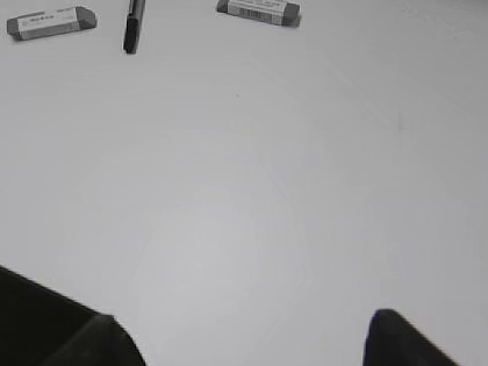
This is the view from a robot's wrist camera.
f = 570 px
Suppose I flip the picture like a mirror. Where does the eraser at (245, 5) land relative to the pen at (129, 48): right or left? Left.
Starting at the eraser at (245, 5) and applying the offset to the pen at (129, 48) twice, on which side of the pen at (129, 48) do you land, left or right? Left.
